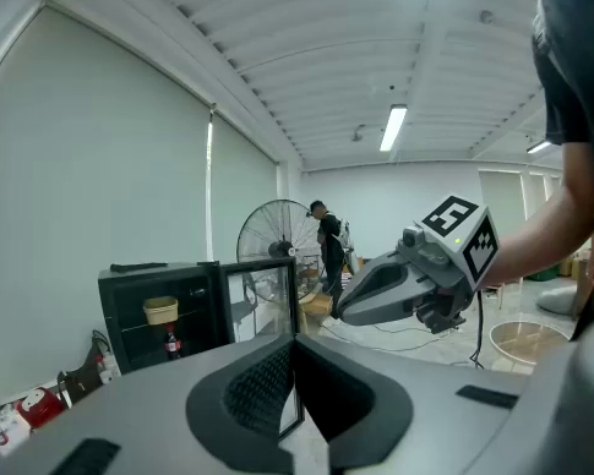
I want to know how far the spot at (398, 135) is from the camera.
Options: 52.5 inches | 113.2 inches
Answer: 113.2 inches
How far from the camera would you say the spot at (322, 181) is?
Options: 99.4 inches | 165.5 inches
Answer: 165.5 inches
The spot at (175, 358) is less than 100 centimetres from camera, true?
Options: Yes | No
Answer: Yes
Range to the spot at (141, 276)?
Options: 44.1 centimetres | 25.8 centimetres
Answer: 44.1 centimetres
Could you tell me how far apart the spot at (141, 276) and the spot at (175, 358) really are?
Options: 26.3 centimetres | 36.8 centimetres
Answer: 36.8 centimetres
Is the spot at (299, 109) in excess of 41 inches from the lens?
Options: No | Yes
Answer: Yes
